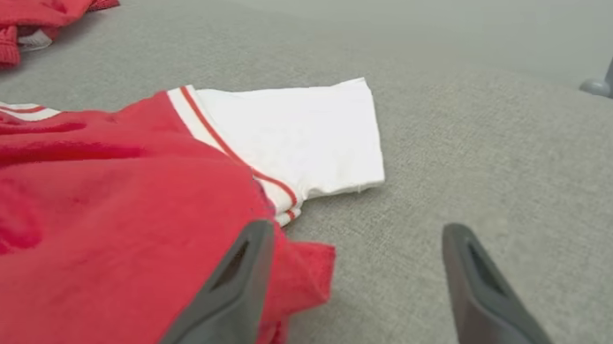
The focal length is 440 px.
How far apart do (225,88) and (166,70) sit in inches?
2.51

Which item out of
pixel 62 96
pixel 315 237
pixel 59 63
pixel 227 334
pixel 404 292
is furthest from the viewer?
pixel 59 63

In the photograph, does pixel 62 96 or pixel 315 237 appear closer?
pixel 315 237

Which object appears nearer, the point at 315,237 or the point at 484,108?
the point at 315,237

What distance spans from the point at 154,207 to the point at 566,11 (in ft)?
1.841

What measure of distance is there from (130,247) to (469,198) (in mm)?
154

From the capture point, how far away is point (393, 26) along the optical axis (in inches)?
27.83

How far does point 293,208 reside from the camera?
0.684ft

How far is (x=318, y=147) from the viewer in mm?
235

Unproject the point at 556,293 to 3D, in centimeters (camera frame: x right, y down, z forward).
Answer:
(10.3, 5.0, 16.4)

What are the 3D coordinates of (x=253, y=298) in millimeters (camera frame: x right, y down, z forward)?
(-11, 26, 88)

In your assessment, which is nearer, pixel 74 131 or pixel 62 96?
pixel 74 131

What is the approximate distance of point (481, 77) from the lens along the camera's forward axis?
1.079ft

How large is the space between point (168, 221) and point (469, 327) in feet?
0.350

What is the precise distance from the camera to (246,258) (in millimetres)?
93

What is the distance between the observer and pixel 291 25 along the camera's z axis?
0.441 m

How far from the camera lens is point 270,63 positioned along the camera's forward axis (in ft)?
1.172

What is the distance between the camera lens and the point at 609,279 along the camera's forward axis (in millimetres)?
165

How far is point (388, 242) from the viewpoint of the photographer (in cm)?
19.5

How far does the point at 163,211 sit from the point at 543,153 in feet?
0.671

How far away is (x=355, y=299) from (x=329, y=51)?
0.838ft

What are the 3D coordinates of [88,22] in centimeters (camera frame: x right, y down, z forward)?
(-21.6, -14.9, 47.6)

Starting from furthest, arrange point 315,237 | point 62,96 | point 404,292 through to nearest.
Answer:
1. point 62,96
2. point 315,237
3. point 404,292
